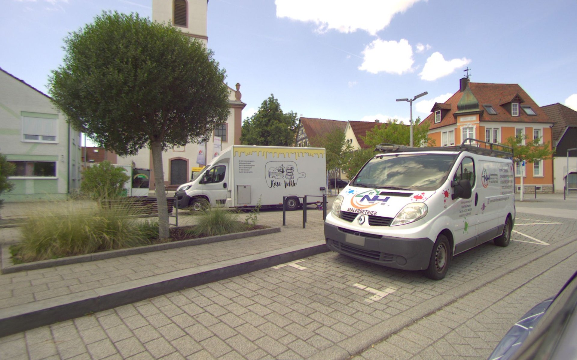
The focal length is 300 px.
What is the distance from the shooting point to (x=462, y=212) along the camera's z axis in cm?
478

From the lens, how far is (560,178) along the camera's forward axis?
1297 inches

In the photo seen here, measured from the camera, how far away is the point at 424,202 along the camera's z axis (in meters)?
4.22

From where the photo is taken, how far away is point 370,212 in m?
4.49

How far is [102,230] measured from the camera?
5.25 meters

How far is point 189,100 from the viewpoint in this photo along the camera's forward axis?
564cm

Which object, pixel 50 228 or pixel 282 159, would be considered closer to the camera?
pixel 50 228

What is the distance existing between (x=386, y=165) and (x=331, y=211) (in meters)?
1.32

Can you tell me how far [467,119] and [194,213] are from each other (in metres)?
33.8

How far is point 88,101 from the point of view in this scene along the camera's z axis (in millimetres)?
5052

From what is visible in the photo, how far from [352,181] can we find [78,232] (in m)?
4.80

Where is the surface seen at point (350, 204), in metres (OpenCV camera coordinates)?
(1.08, 0.44, 4.92)

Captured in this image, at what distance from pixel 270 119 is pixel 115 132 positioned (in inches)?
1336

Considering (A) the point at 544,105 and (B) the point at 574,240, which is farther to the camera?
(A) the point at 544,105

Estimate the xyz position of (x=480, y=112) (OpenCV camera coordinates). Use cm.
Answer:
(2054, -650, 3128)

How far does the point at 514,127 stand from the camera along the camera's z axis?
32.4 meters

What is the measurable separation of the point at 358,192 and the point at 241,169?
7924 millimetres

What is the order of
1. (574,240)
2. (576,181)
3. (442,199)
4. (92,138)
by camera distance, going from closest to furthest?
(442,199) → (92,138) → (574,240) → (576,181)

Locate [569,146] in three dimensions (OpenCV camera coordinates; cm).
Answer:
(3163, -324, 3313)

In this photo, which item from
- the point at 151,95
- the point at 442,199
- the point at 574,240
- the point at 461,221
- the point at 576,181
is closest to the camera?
the point at 442,199

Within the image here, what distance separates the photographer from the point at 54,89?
5.16 m

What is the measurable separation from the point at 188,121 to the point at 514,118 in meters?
37.5

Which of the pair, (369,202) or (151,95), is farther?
(151,95)
